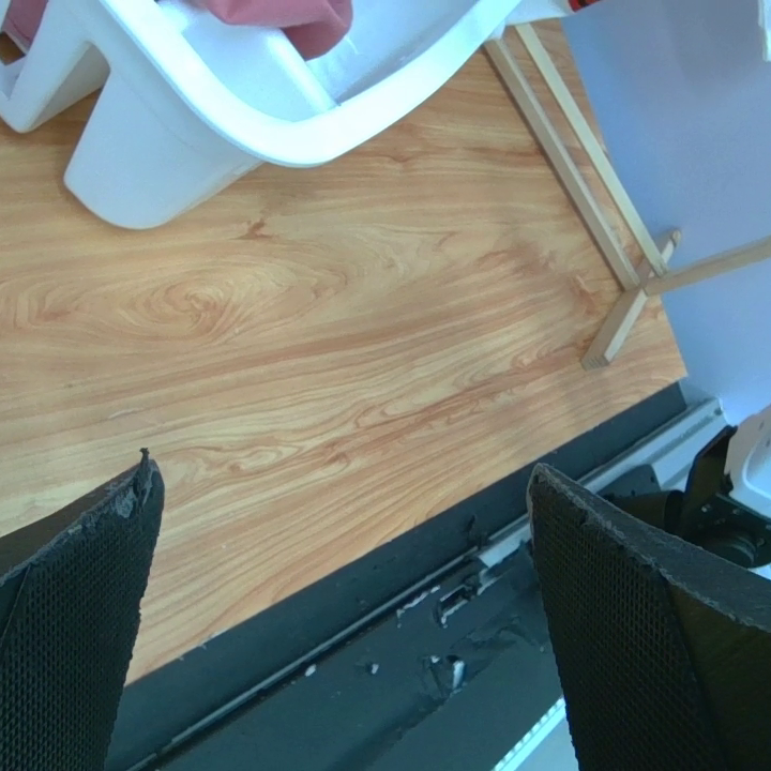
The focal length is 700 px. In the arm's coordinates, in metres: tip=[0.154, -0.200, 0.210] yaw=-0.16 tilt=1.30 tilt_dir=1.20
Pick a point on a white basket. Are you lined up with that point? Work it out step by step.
White basket: pixel (216, 103)
Going straight down, the gripper lands at: (53, 560)
Gap right in the picture ≈ -0.013 m, after correcting for the viewing angle (in raw pixels, the point is right of the landing spot)
Gap up in the picture ≈ 0.135 m
Picture right, in the arm's axes = (cos(yaw), sin(yaw)) = (cos(-0.16), sin(-0.16)) = (0.987, -0.159)
Picture up, in the arm's axes = (-sin(yaw), cos(yaw)) = (0.159, 0.987)
Move = gap right × picture right + gap up × picture up = -0.013 × (0.987, -0.159) + 0.135 × (0.159, 0.987) = (0.009, 0.135) m
New position = tip + move = (0.154, -0.200) + (0.009, 0.135) = (0.163, -0.065) m
Length of the move = √(0.009² + 0.135²) = 0.135 m
Lined up (within 0.02 m)? 0.135 ≥ 0.02, so no
